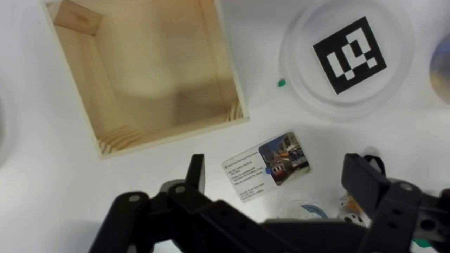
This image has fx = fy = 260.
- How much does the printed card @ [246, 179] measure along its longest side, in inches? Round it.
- 3in
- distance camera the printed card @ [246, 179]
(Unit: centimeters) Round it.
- 28cm
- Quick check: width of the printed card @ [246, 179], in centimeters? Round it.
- 5cm
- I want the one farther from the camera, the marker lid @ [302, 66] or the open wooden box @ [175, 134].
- the marker lid
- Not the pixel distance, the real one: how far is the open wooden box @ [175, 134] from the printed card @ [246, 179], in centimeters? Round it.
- 11cm
